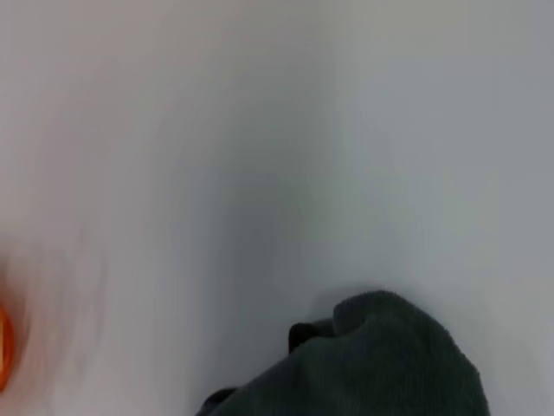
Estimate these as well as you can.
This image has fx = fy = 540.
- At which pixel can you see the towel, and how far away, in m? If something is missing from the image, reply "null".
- (382, 363), 0.251 m
